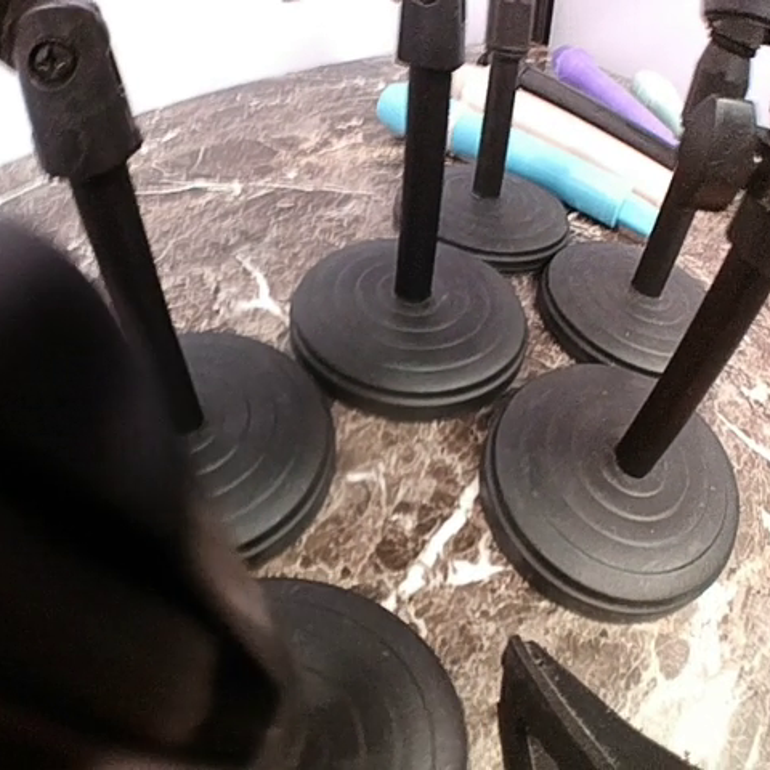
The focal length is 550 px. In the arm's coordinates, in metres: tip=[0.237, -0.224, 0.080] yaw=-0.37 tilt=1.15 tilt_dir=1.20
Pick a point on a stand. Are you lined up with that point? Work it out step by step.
Stand: at (406, 328)
Going straight down, the gripper lands at: (325, 716)
Gap right in the image ≈ 0.038 m
Gap up in the image ≈ 0.152 m
Image right, in the arm's axes = (cos(yaw), sin(yaw)) = (cos(-0.37), sin(-0.37)) = (0.932, -0.362)
Image up, in the arm's axes = (-sin(yaw), cos(yaw)) = (0.362, 0.932)
Move = gap right × image right + gap up × image up = 0.038 × (0.932, -0.362) + 0.152 × (0.362, 0.932) = (0.090, 0.128) m
Target = tip + move = (0.237, -0.224) + (0.090, 0.128) = (0.327, -0.096) m
Distance to move = √(0.090² + 0.128²) = 0.156 m
Lined up (within 0.02 m)? 0.156 ≥ 0.02, so no
